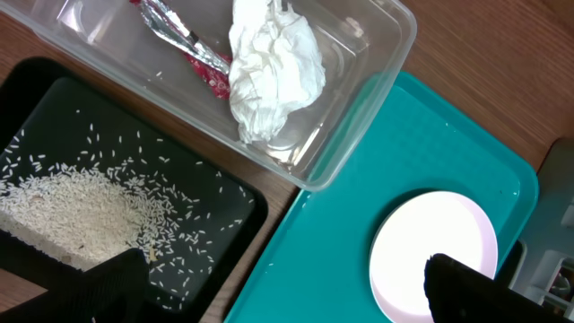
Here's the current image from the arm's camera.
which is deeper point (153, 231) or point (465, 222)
point (465, 222)

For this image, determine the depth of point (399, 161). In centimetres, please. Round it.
38

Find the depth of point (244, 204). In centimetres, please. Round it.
34

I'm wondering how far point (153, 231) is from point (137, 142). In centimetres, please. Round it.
10

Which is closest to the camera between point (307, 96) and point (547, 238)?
point (307, 96)

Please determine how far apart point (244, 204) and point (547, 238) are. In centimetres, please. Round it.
39

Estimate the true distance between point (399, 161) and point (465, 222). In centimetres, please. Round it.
13

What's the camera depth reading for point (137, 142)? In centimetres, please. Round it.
32

